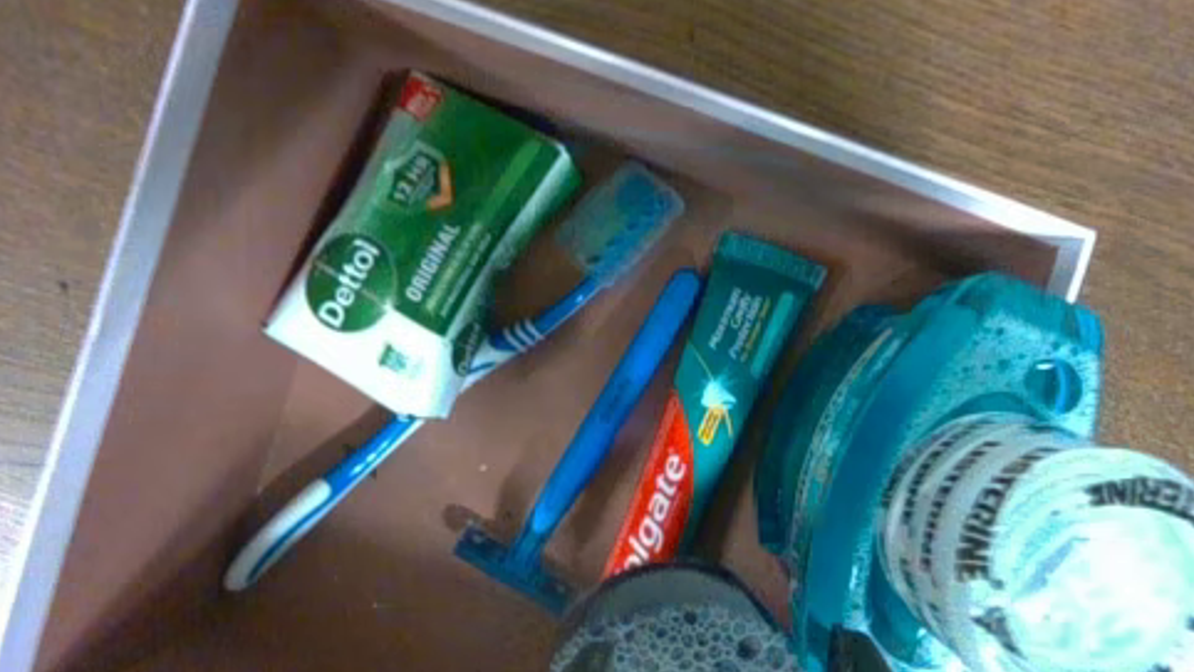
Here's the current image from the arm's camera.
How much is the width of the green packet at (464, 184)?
4.7 centimeters

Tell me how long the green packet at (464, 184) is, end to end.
8.6 centimeters

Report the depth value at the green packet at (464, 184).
22.1 centimeters

